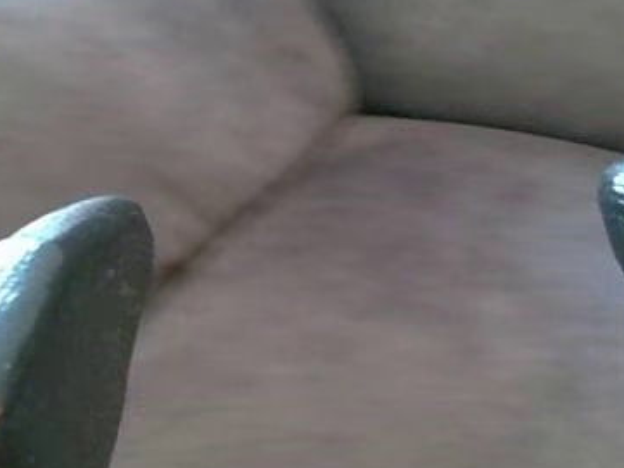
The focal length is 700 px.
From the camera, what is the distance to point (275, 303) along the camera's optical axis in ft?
1.16

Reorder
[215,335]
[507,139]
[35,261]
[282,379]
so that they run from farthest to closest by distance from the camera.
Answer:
1. [507,139]
2. [215,335]
3. [282,379]
4. [35,261]

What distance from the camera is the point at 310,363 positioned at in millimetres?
316

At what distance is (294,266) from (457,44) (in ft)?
0.91

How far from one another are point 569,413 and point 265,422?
128mm

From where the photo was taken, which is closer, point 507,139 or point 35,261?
point 35,261

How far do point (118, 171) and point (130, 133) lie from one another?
2.7 cm

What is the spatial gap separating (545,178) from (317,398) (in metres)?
0.26

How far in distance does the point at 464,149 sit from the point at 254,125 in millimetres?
160

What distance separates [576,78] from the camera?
0.54m

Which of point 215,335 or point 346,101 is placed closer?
point 215,335

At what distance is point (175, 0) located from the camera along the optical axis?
0.47 metres

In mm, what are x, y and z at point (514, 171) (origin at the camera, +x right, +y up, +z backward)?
(139, 43, -479)

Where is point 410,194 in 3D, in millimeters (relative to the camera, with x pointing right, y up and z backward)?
(63, 26, -445)

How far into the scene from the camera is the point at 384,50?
1.889 feet

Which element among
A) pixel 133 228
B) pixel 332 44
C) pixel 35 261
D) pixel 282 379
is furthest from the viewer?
pixel 332 44

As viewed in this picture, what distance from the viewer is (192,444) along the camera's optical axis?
0.29 meters

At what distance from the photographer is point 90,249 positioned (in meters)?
0.08

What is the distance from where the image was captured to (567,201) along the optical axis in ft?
1.44

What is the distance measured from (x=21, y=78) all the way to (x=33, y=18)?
5.5cm

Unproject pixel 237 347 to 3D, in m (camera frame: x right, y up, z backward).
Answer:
(-0.035, -0.053, -0.327)

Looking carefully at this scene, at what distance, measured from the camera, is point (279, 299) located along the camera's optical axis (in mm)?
353

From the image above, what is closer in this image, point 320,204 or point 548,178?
point 320,204
